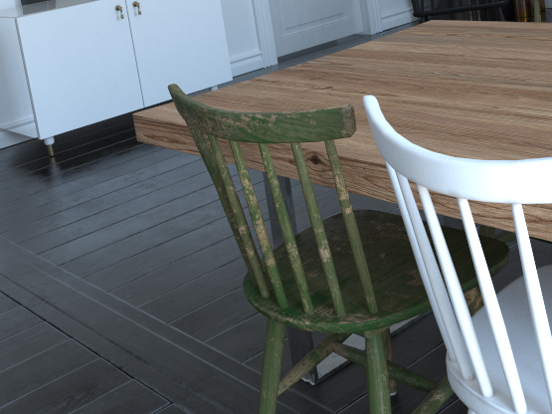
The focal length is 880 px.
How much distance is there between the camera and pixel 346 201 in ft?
4.52

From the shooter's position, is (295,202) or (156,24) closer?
(295,202)

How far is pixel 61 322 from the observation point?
8.80 feet

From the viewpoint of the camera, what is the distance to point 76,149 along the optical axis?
453 centimetres

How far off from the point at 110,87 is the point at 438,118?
3.22 m

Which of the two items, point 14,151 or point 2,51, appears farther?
point 14,151

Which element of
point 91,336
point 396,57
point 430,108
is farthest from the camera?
point 91,336

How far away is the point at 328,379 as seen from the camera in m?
2.19

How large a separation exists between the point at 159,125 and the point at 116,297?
1087 millimetres

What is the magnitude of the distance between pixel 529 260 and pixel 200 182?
276 centimetres

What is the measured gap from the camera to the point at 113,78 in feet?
14.8

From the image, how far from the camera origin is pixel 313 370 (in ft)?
7.08

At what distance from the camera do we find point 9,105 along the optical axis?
4516 mm

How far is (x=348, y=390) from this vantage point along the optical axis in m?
2.13

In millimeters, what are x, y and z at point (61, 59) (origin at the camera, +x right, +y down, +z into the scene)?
(-1071, -727, 4310)

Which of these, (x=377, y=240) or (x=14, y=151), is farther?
(x=14, y=151)

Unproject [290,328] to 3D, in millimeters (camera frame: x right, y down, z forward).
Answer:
(36, 283, 2174)

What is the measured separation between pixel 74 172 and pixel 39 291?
4.32 feet

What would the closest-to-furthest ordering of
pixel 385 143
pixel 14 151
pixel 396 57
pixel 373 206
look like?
pixel 385 143 → pixel 396 57 → pixel 373 206 → pixel 14 151

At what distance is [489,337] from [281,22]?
4.80m

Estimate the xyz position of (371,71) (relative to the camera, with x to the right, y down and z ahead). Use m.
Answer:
(0.22, -0.31, 1.99)

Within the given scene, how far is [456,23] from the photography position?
2374 mm

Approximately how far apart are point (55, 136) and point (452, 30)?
10.1ft
